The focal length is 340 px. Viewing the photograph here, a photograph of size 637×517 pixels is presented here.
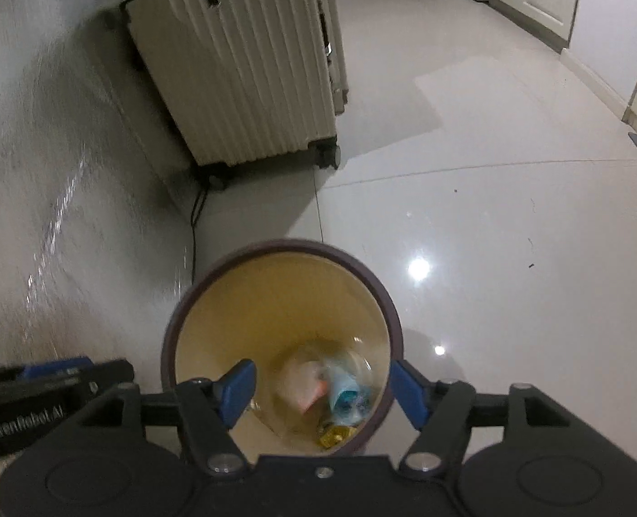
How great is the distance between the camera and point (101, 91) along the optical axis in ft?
1.313

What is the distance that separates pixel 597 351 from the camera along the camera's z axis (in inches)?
17.82

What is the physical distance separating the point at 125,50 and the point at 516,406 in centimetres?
71.2

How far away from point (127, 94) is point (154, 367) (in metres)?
0.471

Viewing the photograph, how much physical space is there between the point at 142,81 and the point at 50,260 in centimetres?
43.7

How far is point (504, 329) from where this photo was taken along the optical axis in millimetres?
520

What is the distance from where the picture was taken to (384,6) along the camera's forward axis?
4.992 feet

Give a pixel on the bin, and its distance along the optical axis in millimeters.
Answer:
(283, 252), 369 millimeters

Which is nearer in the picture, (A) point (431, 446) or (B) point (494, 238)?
(A) point (431, 446)

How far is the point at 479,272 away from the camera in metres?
0.587

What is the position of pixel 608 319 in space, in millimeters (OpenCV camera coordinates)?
(576, 108, 478)

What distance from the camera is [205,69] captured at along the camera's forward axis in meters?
0.549

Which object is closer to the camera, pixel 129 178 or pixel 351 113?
pixel 129 178

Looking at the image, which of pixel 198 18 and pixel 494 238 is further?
pixel 494 238

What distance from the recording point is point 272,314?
458 mm

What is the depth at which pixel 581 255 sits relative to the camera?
0.560 meters

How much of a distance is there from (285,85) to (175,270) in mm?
416

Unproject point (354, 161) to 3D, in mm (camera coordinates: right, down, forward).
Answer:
(86, -235, 790)
